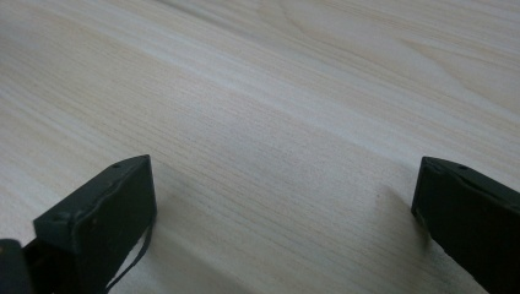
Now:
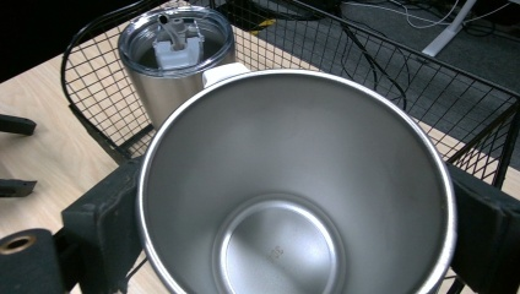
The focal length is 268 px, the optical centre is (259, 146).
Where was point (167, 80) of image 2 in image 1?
out of view
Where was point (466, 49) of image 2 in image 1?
out of view
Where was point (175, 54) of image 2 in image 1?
out of view
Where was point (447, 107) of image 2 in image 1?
out of view
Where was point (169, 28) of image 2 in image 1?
out of view
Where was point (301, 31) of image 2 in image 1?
out of view
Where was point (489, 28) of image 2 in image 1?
out of view
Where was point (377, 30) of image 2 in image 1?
out of view
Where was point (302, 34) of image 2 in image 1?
out of view
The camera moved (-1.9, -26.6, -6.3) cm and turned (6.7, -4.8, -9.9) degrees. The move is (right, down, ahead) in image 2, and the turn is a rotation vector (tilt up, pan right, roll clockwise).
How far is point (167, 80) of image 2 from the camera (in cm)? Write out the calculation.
Same point in image 1: out of view, so can't triangulate
Estimated depth ≈ 18.2 cm
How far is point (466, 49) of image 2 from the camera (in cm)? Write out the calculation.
Same point in image 1: out of view, so can't triangulate
Estimated depth ≈ 152.1 cm
